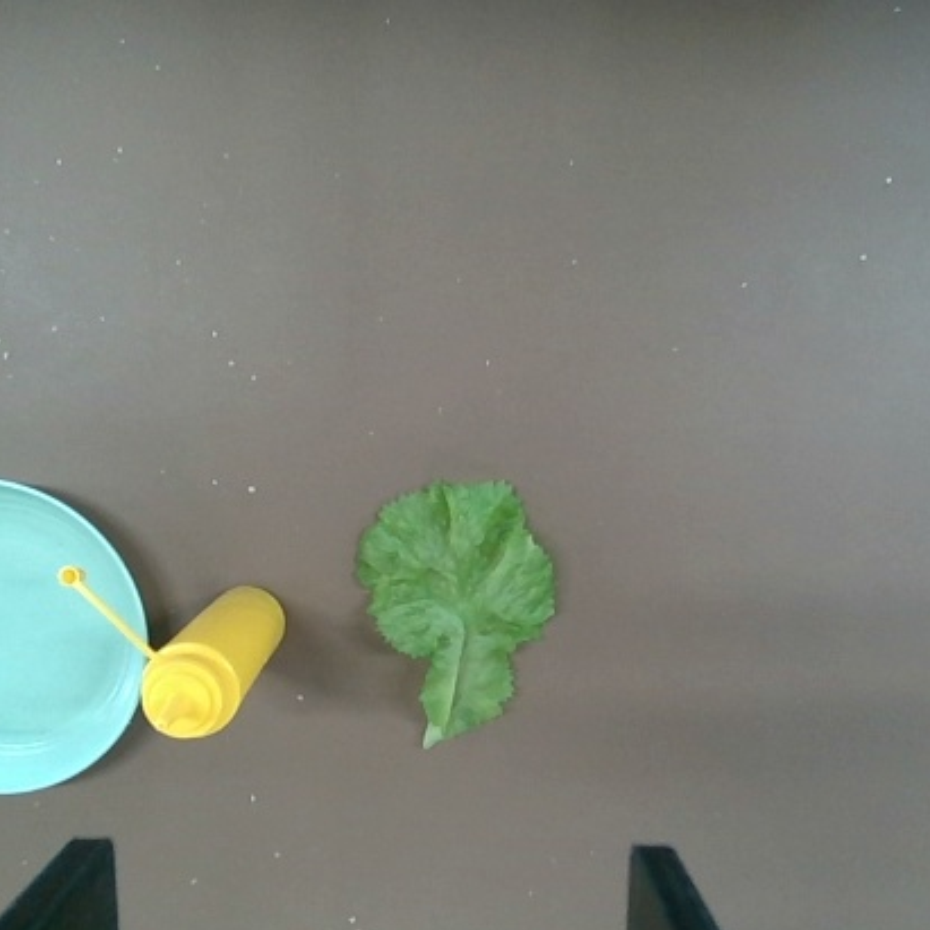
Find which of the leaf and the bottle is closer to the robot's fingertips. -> bottle
